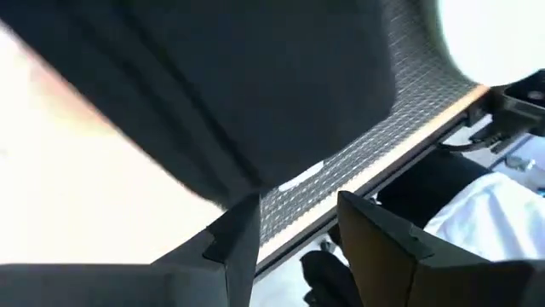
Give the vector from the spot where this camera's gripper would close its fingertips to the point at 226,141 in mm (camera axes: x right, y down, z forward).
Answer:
(-36, -27, 43)

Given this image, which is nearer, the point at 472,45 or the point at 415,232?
the point at 415,232

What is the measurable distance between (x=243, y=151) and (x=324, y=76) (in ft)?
0.211

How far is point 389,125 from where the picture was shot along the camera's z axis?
0.211m

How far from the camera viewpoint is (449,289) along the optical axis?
47 millimetres

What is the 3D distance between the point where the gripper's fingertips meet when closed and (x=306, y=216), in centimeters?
11.3

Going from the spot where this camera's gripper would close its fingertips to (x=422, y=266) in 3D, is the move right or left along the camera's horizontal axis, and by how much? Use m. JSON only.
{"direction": "right", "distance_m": 0.019}

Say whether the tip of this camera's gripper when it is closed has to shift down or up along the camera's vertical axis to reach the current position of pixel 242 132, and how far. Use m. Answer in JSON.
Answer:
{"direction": "up", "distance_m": 0.032}

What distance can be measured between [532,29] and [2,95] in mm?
318

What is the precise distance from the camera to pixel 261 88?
0.486 feet

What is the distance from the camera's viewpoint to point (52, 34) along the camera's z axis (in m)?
0.101

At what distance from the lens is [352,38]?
156 millimetres

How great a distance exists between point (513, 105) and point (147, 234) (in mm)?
295

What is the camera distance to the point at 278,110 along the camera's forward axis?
158 millimetres

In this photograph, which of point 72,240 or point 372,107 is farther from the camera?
point 372,107

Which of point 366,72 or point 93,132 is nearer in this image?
point 93,132

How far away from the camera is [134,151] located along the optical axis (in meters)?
0.138

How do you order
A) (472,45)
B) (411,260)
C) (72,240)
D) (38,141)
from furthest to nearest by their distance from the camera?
(472,45), (72,240), (38,141), (411,260)

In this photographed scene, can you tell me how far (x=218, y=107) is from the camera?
14.2 cm

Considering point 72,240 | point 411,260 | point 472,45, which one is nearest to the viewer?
point 411,260

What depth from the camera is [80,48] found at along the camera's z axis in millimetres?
106

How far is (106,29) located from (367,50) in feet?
0.443

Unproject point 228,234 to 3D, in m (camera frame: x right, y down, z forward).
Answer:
(-0.011, 0.019, 0.067)

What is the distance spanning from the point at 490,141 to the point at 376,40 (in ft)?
0.464

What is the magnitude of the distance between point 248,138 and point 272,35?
56mm

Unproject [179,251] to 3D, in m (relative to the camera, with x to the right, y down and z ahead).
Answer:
(-0.020, 0.020, 0.059)

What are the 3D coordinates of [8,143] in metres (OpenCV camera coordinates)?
(-0.111, -0.005, 0.113)
